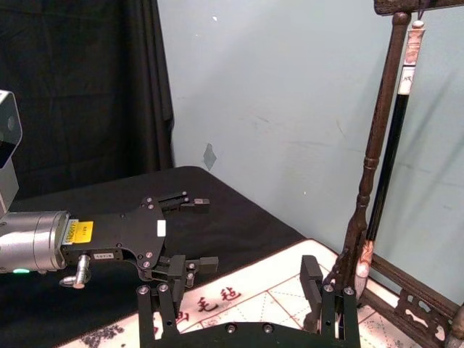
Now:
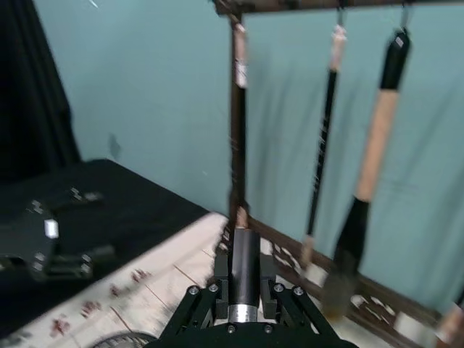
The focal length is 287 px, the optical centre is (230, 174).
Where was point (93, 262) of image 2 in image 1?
[196, 271]
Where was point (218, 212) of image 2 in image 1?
[316, 240]
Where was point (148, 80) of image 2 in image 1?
[257, 93]
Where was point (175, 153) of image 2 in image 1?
[275, 169]
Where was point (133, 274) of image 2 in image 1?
[224, 292]
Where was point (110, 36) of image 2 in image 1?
[225, 49]
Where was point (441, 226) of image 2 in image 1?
out of view
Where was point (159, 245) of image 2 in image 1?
[251, 265]
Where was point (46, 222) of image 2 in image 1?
[158, 221]
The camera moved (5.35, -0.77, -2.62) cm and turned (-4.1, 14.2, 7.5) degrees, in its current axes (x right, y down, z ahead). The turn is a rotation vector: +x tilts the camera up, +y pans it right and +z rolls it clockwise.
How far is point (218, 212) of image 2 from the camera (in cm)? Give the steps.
Same point in image 1: (316, 240)
Lens distortion: small
Corrected for the turn = (316, 240) rotated by (4.1, -14.2, -7.5) degrees = (248, 210)
Parallax in x = 248 - 218 = 30 px
Pixels from centre = 248 - 230 = 18 px
Depth = (focal length * move right - pixels from centre * move ahead) / parallax = (287 * 5.35 - 18 * (-2.62)) / 30 = (1535.45 - (-47.16)) / 30 = 1582.61 / 30 = 52.8 cm
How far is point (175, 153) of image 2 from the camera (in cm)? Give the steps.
Same point in image 1: (275, 169)
Lens distortion: small
Corrected for the turn = (275, 169) rotated by (4.1, -14.2, -7.5) degrees = (201, 147)
Parallax in x = 201 - 175 = 26 px
Pixels from centre = 201 - 230 = -29 px
Depth = (focal length * move right - pixels from centre * move ahead) / parallax = (287 * 5.35 - (-29) * (-2.62)) / 26 = (1535.45 - 75.98) / 26 = 1459.47 / 26 = 56.1 cm
